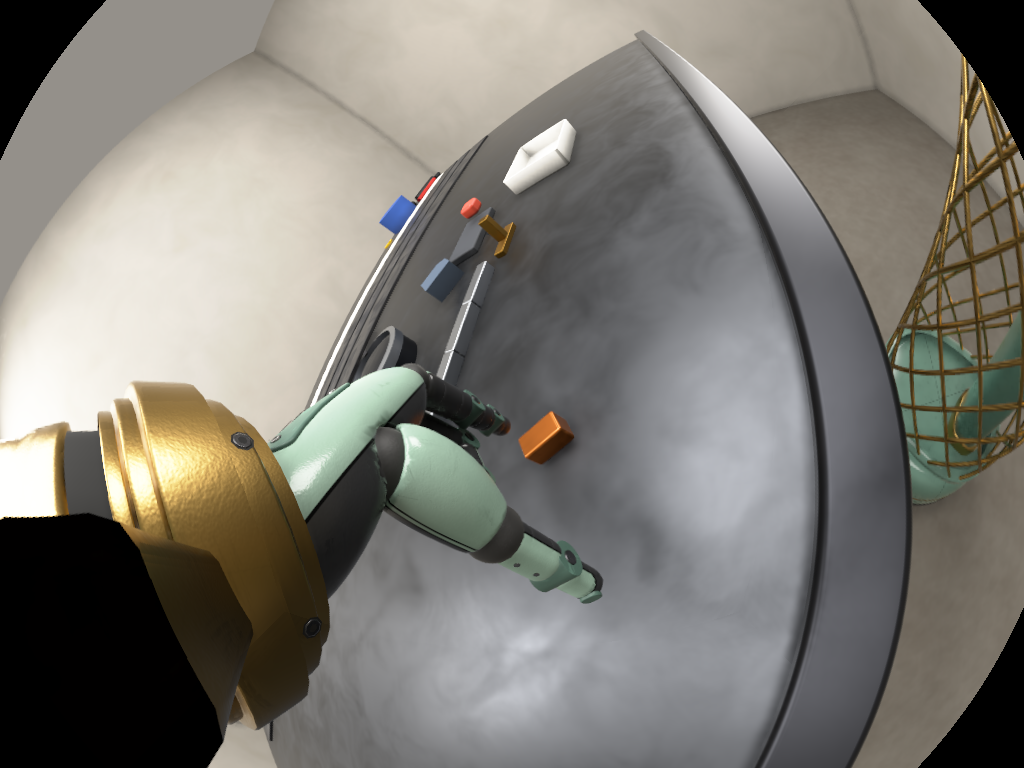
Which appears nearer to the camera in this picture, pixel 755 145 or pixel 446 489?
pixel 446 489

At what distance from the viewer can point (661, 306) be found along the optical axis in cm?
18.5

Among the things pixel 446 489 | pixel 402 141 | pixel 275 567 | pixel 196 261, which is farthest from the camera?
pixel 402 141

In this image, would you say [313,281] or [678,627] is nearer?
[678,627]

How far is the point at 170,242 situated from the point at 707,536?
210.3 cm

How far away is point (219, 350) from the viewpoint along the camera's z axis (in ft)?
3.798

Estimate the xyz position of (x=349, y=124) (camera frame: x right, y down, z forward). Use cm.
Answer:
(-117.0, -186.9, 171.6)

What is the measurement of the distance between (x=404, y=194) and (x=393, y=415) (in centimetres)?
247.7

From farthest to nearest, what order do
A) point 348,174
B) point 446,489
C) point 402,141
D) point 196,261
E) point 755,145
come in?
point 402,141
point 348,174
point 196,261
point 755,145
point 446,489

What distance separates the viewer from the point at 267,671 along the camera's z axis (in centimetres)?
2.3

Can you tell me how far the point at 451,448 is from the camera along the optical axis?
82 mm

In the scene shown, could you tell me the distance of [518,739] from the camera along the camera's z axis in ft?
0.356

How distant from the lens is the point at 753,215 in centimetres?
15.7

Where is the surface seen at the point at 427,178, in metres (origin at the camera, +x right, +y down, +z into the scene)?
(-0.648, -1.575, 2.195)

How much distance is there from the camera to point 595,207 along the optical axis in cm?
28.5

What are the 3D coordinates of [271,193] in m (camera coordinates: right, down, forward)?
(-1.368, -1.084, 1.353)

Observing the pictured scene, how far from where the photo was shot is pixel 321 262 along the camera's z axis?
158.6cm

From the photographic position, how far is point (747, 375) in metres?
0.131

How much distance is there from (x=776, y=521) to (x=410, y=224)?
1155mm

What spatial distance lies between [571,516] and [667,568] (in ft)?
0.195

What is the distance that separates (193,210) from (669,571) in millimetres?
2181

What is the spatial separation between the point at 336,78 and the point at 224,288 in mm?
1716
